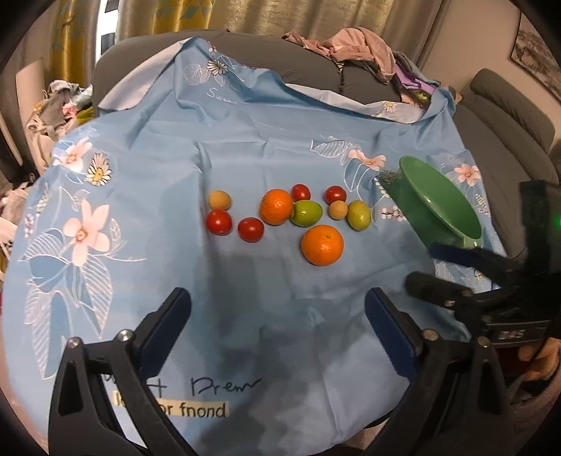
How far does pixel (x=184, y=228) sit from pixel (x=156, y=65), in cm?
48.1 centimeters
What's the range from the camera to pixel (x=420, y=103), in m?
0.615 meters
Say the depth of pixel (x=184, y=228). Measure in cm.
20.7 centimeters
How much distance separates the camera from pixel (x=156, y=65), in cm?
35.0 centimeters
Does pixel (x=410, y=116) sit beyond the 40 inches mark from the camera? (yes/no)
no
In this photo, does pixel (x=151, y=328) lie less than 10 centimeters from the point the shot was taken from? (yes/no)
yes
